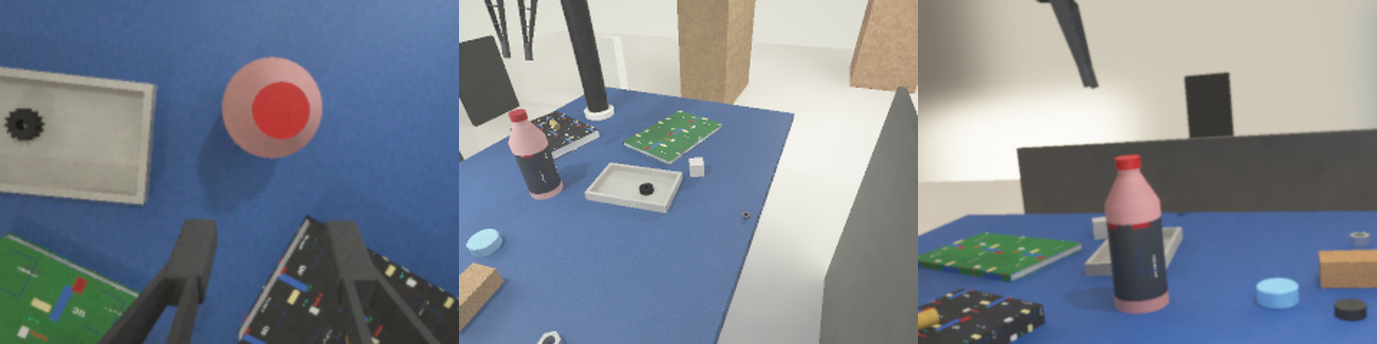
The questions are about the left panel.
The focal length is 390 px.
Am I right that the tray located at (73, 139) is closer to the camera than the bottle located at (271, 107), or not? (Y/N)
N.

Based on this photo, what's the distance between the point at (67, 316) and the gear located at (19, 127)? A rough figure will do.
Approximately 19 cm.

Is the gear located at (19, 127) out past 20 cm from the camera? (Y/N)
Y.

Can you tell how far the book located at (316, 328) is from the camera? A rough figure will do.
Approximately 39 cm.

Depth of the point at (67, 316) from the viewer? A rough figure will do.
Approximately 41 cm.

In this image, is the point at (148, 80) over 20 cm away from the camera? (Y/N)
Y.

What is the distance between the bottle located at (271, 107) and the tray located at (73, 139), measured point to point? A rough figure will do.
Approximately 25 cm.

17 cm — is the point at (220, 124) closer than that to the camera? (Y/N)
N.

